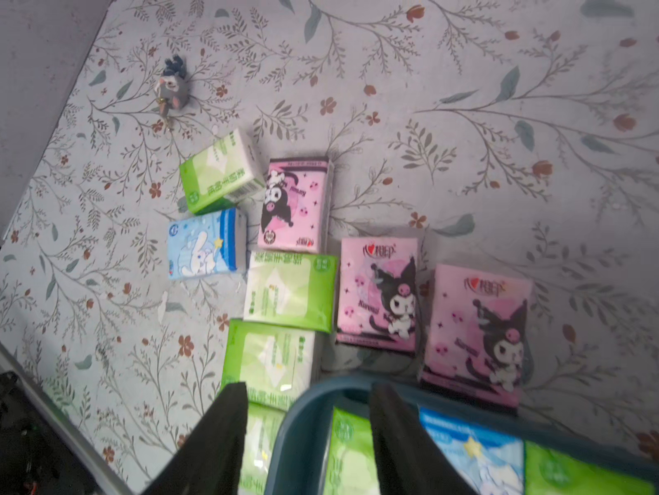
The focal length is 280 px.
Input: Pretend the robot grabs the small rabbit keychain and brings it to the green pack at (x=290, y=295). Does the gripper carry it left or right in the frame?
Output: right
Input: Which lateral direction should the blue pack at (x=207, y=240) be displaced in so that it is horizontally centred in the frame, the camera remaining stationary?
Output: right
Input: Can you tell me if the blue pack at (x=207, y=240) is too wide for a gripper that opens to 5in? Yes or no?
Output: no
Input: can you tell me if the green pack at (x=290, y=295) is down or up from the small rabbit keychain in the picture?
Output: down
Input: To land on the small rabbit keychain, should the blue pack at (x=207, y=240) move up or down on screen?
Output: up
